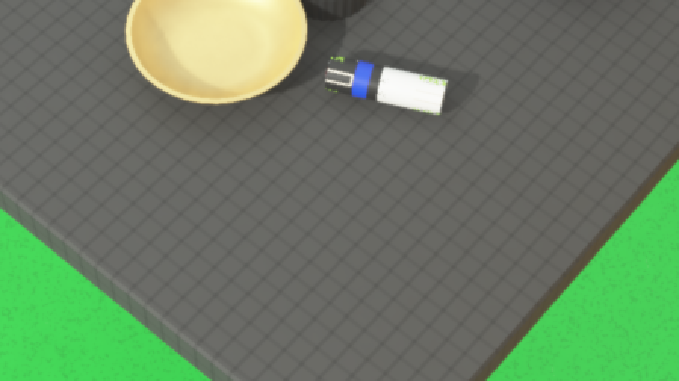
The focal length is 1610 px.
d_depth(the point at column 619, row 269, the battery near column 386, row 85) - 95 cm
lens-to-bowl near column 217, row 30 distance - 98 cm
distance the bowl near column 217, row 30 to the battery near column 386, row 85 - 11 cm
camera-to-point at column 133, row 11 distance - 96 cm
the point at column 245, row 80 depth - 96 cm
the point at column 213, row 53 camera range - 97 cm
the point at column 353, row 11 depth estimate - 99 cm
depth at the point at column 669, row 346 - 185 cm
